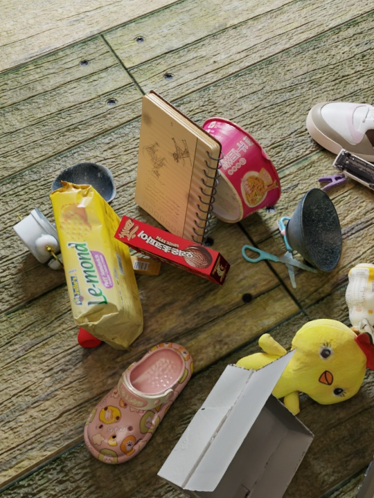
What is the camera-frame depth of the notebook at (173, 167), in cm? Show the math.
Edges: (151, 91), (202, 243)
Actual size parallel to the image plane ≈ 25.5 cm
Size in pixels = √((202 - 151)² + (243 - 91)²) = 160 px
Focal length ≈ 640 px
Distance from the camera = focal length × actual size / size in pixels = 640 × 25.5 / 160 = 102.0 cm
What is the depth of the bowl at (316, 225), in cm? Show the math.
Edges: (318, 188), (319, 270)
Actual size parallel to the image plane ≈ 13.3 cm
Size in pixels = √((319 - 318)² + (270 - 188)²) = 82 px
Distance from the camera = focal length × actual size / size in pixels = 640 × 13.3 / 82 = 103.8 cm
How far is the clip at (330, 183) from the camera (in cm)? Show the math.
Edges: (320, 187), (344, 175)
Actual size parallel to the image plane ≈ 4.8 cm
Size in pixels = √((344 - 320)² + (187 - 175)²) = 27 px
Distance from the camera = focal length × actual size / size in pixels = 640 × 4.8 / 27 = 113.8 cm
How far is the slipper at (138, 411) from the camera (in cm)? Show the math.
Edges: (181, 345), (96, 458)
Actual size parallel to the image plane ≈ 20.2 cm
Size in pixels = √((181 - 96)² + (458 - 345)²) = 141 px
Distance from the camera = focal length × actual size / size in pixels = 640 × 20.2 / 141 = 91.7 cm
